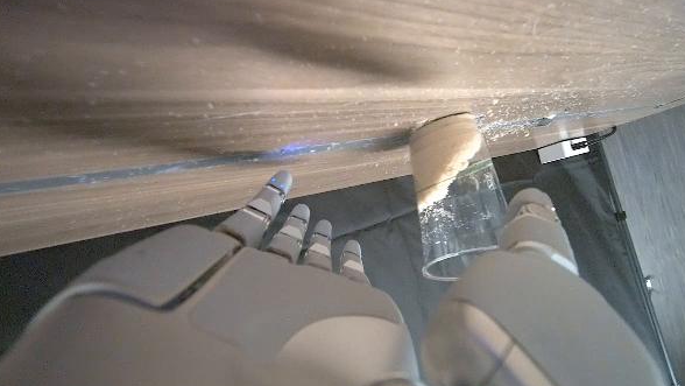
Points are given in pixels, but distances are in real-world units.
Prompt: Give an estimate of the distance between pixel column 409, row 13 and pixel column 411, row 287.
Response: About 0.530 m

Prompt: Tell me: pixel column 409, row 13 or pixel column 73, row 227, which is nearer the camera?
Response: Pixel column 409, row 13

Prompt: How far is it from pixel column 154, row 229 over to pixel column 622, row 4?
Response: About 0.532 m

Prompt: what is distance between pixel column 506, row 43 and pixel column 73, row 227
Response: About 0.422 m

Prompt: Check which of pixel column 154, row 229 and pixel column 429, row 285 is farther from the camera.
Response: Pixel column 429, row 285

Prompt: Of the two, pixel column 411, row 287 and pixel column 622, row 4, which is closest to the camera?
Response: Pixel column 622, row 4

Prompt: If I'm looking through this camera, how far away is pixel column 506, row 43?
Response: About 0.129 m

